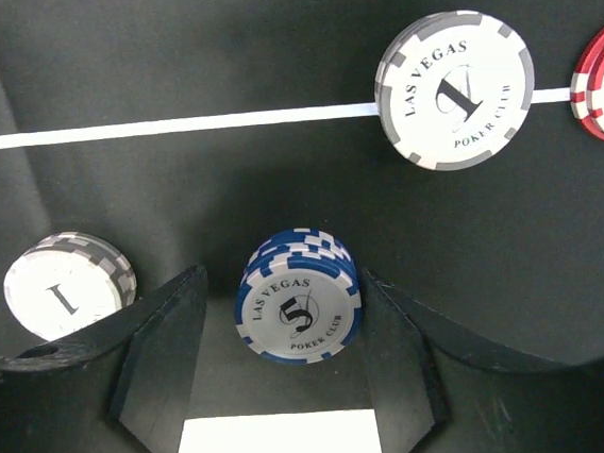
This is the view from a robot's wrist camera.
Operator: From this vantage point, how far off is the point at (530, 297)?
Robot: In camera coordinates, the point at (530, 297) has a depth of 16.2 cm.
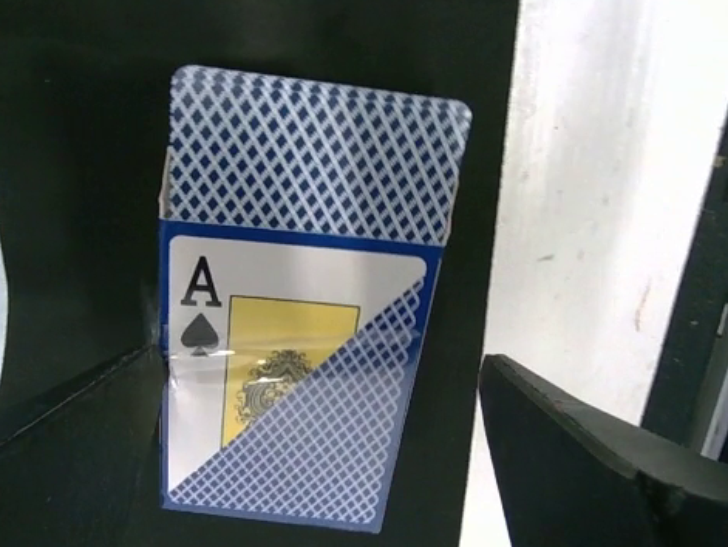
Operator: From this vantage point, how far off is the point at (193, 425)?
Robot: In camera coordinates, the point at (193, 425) has a depth of 15.8 cm.
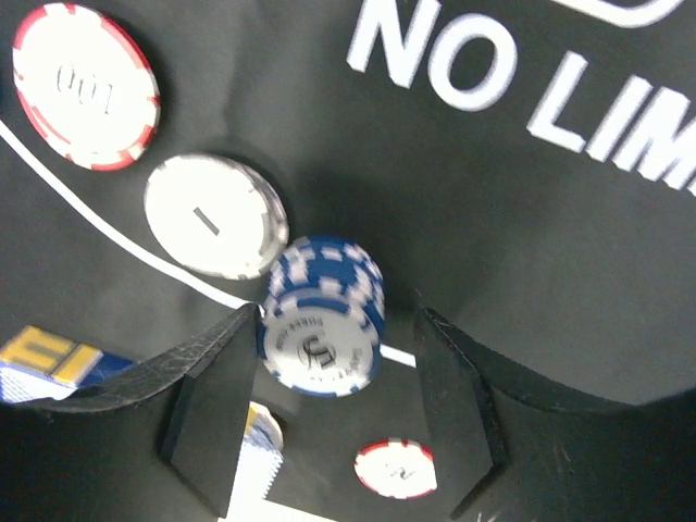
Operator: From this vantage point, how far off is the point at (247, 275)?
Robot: In camera coordinates, the point at (247, 275) has a depth of 14.3 cm.
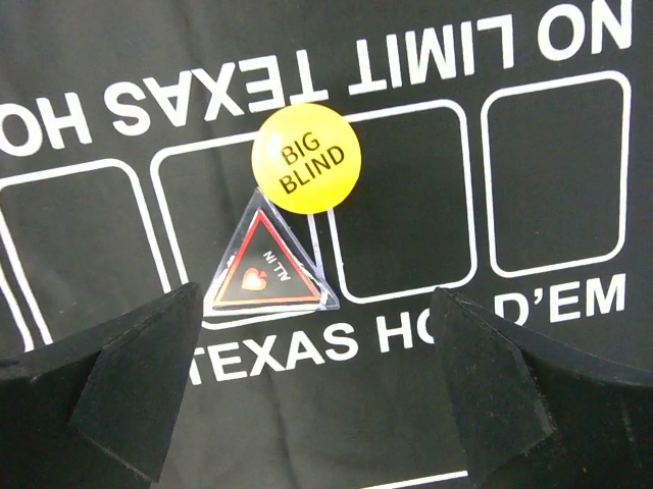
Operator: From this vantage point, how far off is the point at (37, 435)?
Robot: In camera coordinates, the point at (37, 435) has a depth of 6.3 cm.
